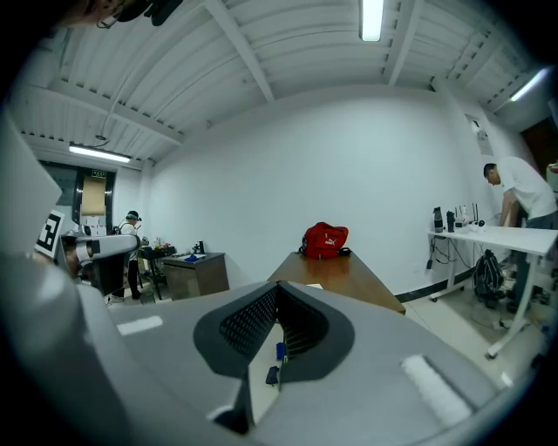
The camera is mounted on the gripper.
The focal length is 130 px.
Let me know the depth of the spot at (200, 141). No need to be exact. approximately 1.74 meters
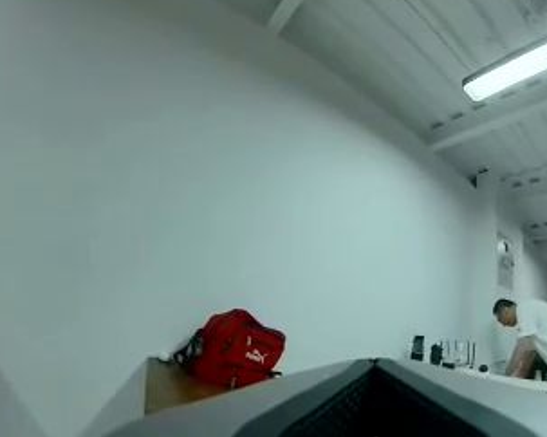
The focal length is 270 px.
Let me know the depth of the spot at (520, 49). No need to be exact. approximately 0.92 meters
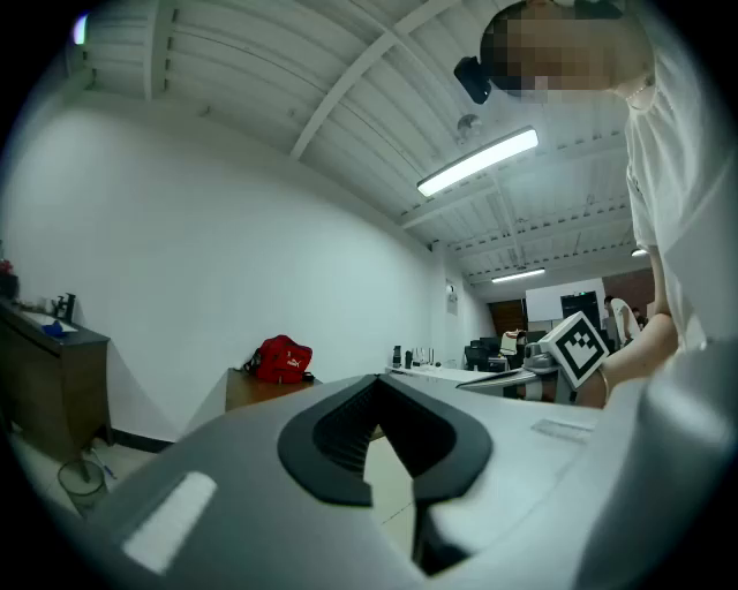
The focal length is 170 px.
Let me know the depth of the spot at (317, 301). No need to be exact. approximately 1.42 meters
